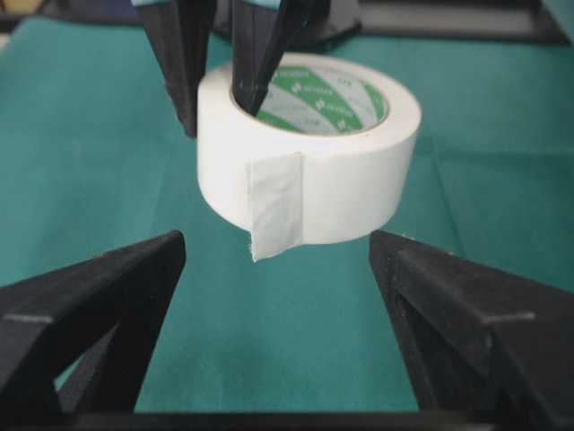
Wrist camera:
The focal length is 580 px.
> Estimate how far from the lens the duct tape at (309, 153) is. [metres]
Somewhere near 0.254 metres.
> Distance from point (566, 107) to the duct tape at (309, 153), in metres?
Approximately 0.505 metres.
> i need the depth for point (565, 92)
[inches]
I'd estimate 26.3 inches.
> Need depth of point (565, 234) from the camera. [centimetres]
The depth is 48.1 centimetres.
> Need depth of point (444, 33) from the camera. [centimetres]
It's roughly 77.7 centimetres from the lens.
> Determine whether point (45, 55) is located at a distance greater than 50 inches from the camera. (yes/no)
No
